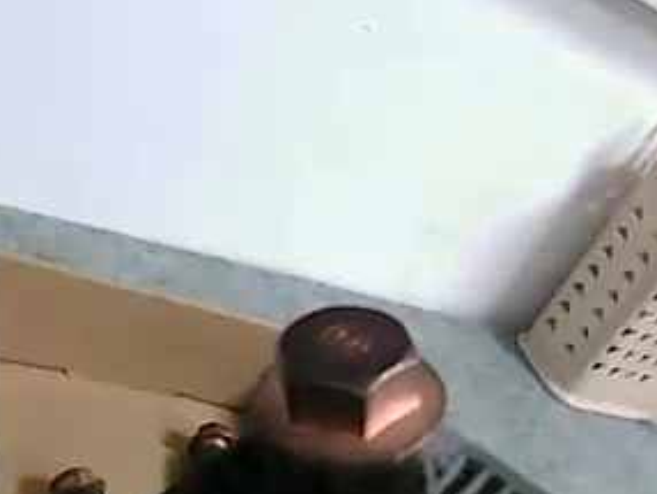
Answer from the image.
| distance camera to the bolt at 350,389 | 11 centimetres. |
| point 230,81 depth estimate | 53 centimetres. |
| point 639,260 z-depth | 66 centimetres. |
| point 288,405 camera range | 12 centimetres. |
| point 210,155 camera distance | 56 centimetres. |
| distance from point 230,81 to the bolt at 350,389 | 43 centimetres. |
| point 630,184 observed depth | 68 centimetres. |
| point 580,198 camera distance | 67 centimetres. |
